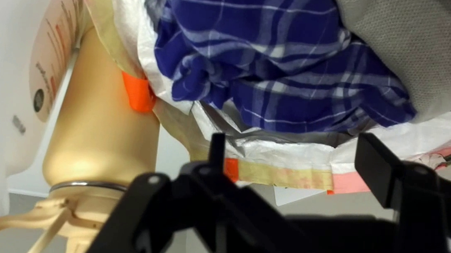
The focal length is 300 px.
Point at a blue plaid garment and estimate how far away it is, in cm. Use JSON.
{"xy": [233, 17], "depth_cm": 17.6}
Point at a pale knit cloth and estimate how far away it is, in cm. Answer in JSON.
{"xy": [419, 8], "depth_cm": 20.0}
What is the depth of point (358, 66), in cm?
22.6
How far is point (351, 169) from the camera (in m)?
0.37
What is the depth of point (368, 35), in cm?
21.3
